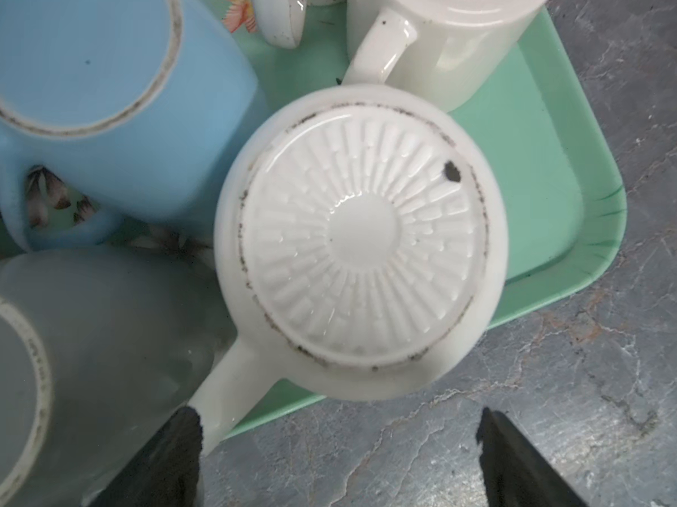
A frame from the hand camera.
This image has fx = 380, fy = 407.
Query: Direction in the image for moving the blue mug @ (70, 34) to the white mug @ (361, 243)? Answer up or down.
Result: down
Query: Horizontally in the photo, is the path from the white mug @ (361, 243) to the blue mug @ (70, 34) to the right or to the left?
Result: left
